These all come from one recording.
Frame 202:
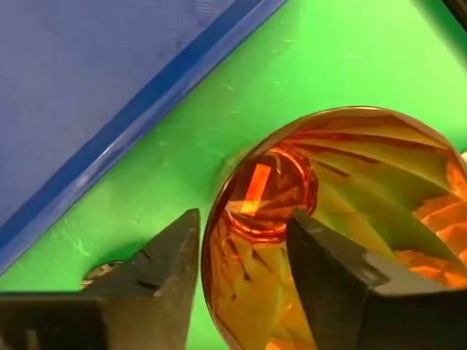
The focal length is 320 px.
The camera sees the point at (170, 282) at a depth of 2.5 inches.
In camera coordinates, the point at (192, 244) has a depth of 3.3 inches.
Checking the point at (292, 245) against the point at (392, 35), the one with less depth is the point at (292, 245).
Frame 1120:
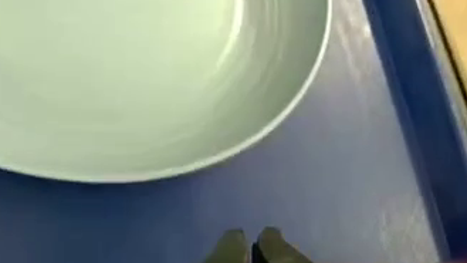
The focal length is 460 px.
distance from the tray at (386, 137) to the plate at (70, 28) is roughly 7.9 inches
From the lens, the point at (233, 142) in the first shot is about 8.3 inches away.
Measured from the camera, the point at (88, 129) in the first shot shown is 7.8 inches away.
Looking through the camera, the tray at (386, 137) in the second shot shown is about 11.9 inches away.
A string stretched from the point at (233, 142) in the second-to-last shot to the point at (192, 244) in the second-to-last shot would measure 5.2 inches.
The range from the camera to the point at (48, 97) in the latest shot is 8.4 inches.
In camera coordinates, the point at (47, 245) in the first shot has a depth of 7.9 inches.
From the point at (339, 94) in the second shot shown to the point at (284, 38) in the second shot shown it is 2.5 inches.
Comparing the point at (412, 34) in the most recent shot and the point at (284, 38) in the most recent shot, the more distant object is the point at (412, 34) in the most recent shot.
